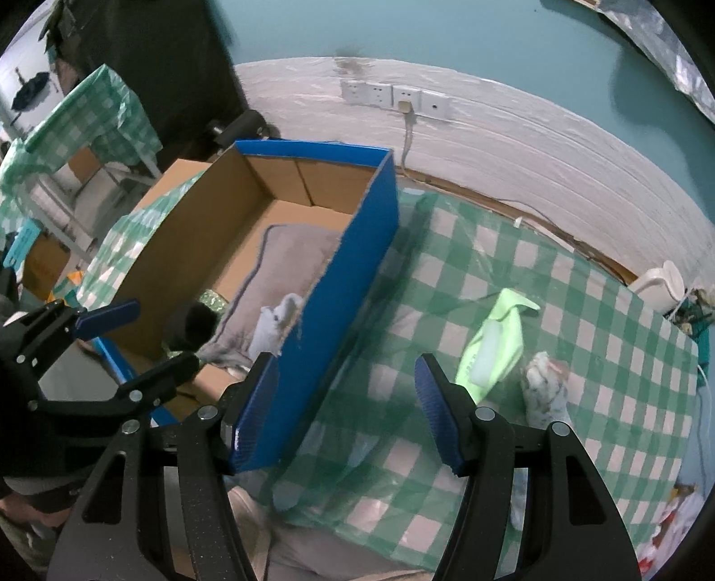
is the spot at pixel (423, 150) behind the spot at pixel (278, 448) depth-wise

Yes

How far does the spot at pixel (370, 293) lie from the point of view of this shot (millimeters)? Roughly is fine.

300 millimeters

Which object lies further away from the lens, the spot at pixel (428, 446) or the spot at pixel (124, 316)?

The spot at pixel (428, 446)

depth check: the spot at pixel (518, 316) vs the spot at pixel (288, 515), which is farther

The spot at pixel (518, 316)

Please estimate how far the spot at pixel (288, 515) lies from the spot at pixel (428, 446). Give it in millimeters. Roughly is fine.

155 millimeters

From the spot at pixel (124, 316), how far is the spot at pixel (518, 316) (millimeters)? Roughly is fine.

343 millimeters

